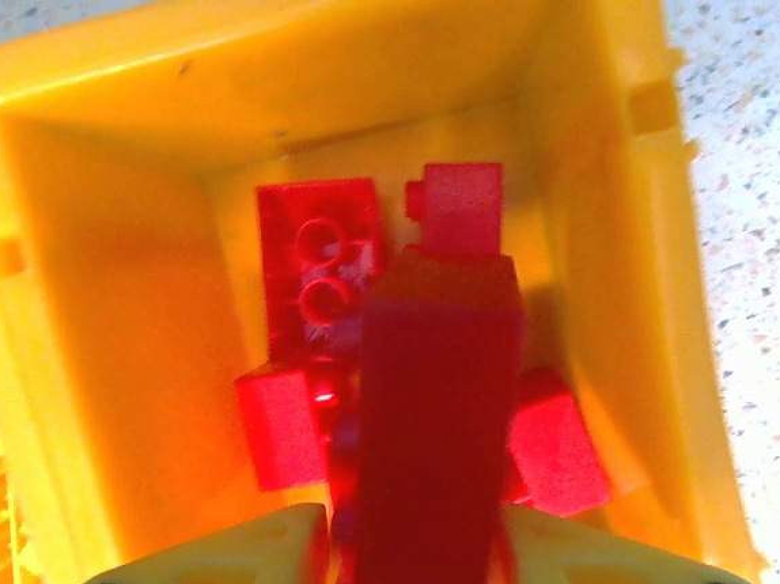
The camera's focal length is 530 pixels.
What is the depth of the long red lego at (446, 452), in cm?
7.0
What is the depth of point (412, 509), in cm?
7.2
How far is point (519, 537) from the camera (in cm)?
7.5
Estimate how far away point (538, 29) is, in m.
0.113
